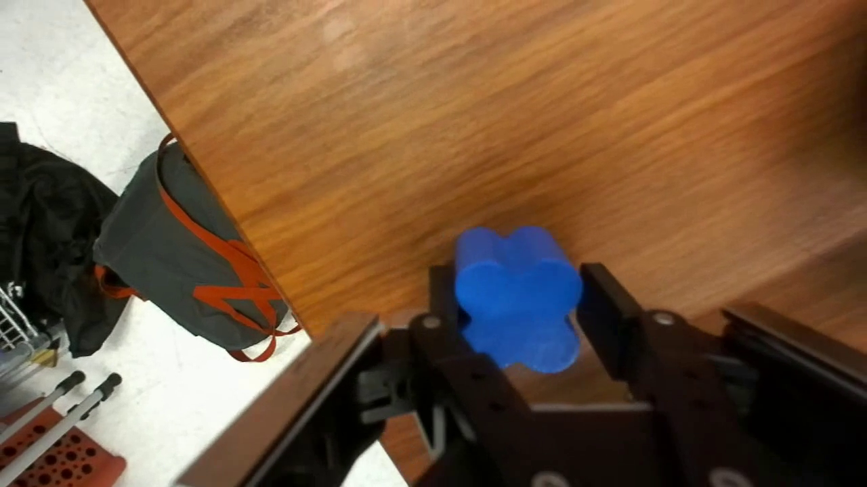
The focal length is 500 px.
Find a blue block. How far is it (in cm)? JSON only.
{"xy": [519, 287], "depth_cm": 14.6}
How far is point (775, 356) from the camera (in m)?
0.110
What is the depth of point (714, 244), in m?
0.183
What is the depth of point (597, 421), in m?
0.093
